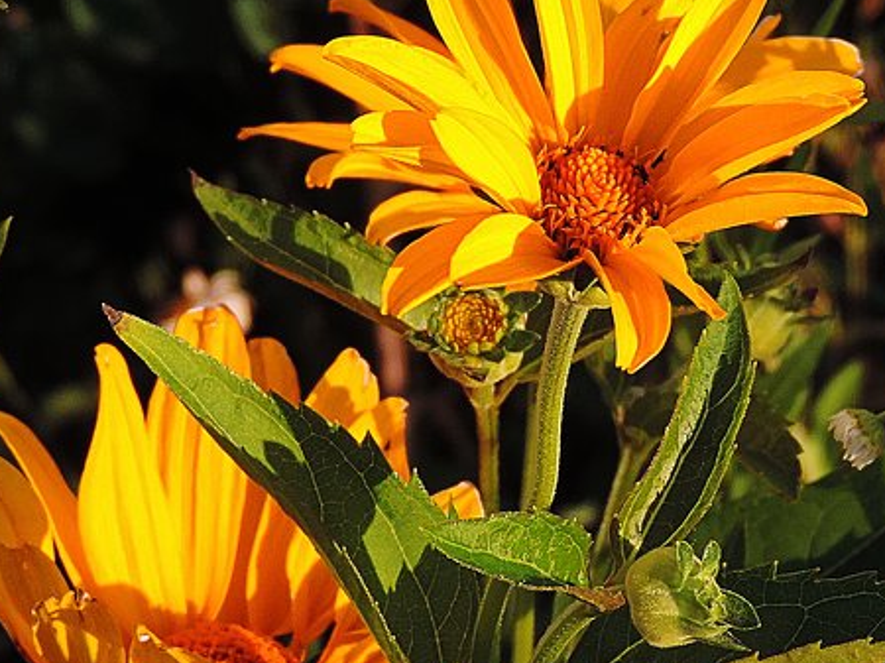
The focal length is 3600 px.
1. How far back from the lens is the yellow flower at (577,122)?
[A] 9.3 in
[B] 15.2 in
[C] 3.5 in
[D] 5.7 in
B
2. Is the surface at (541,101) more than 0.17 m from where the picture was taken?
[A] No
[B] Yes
B
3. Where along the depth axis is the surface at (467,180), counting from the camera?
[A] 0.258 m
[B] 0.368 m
B
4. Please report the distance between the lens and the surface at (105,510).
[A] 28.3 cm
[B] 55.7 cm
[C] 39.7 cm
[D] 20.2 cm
C
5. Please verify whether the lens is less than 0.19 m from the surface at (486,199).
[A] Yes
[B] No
B
